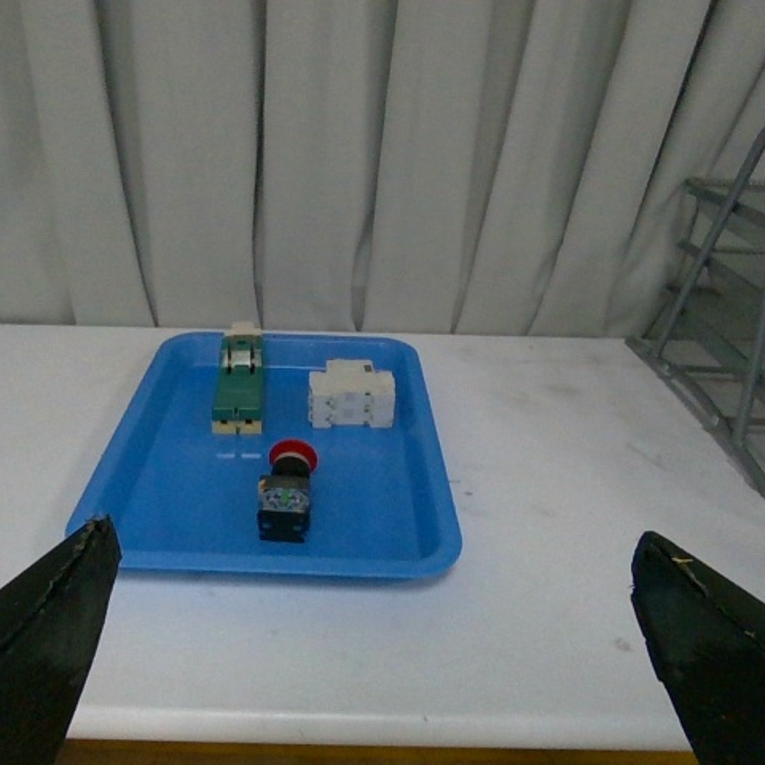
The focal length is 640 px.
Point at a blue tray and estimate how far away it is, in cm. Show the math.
Pixel: (174, 485)
Endpoints: (107, 448), (441, 460)
Span in pixels = √((441 - 107)² + (460 - 448)²) = 334 px
Physical span ≈ 26.5 cm
Depth = focal length × physical span / span in pixels = 640 × 26.5 / 334 = 50.8 cm
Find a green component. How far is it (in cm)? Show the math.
Pixel: (238, 402)
Endpoints: (217, 384), (262, 384)
Span in pixels = 262 - 217 = 45 px
Physical span ≈ 4.2 cm
Depth = focal length × physical span / span in pixels = 640 × 4.2 / 45 = 59.7 cm
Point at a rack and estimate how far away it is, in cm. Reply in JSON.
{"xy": [730, 343], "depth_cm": 59.0}
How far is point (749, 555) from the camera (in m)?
0.457
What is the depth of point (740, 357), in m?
0.577
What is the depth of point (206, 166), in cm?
63.5
